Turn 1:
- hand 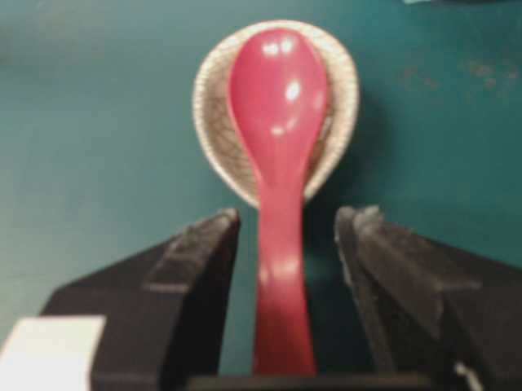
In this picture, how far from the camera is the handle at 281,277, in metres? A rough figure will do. about 0.16 m
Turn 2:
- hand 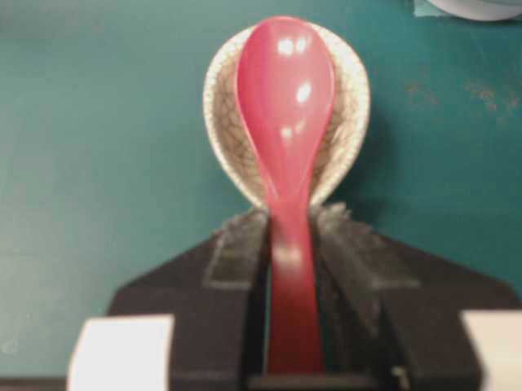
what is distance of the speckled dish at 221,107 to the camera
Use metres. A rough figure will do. about 0.21 m
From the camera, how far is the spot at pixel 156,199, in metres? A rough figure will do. about 0.22 m
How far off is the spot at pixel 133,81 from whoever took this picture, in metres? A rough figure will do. about 0.25 m
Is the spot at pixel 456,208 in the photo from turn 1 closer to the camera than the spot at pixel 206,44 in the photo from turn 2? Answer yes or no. yes
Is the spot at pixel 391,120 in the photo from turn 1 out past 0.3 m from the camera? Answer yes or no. no
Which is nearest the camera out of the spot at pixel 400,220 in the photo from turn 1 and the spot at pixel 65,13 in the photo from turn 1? the spot at pixel 400,220 in the photo from turn 1
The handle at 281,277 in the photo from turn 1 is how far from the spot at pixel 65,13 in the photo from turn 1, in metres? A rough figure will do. about 0.22 m
